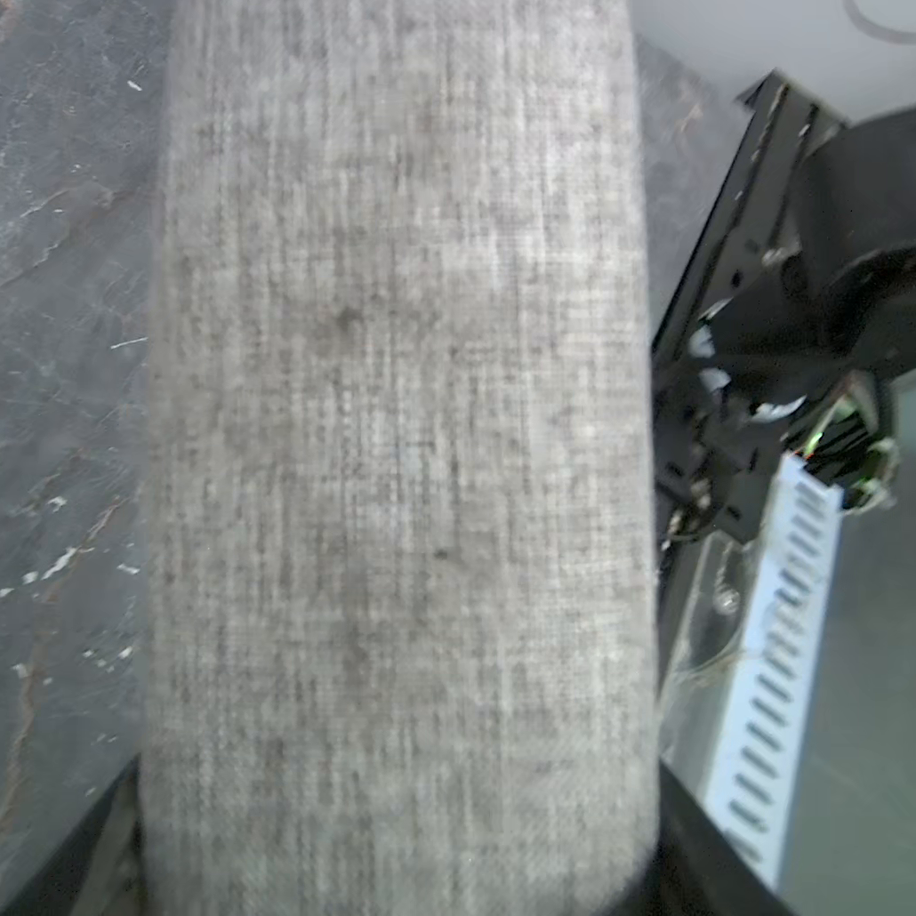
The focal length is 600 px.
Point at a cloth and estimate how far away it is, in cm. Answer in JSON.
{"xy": [400, 743], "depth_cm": 6.1}
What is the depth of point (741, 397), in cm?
33.2
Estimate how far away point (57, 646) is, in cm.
22.0
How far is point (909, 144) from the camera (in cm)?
22.3
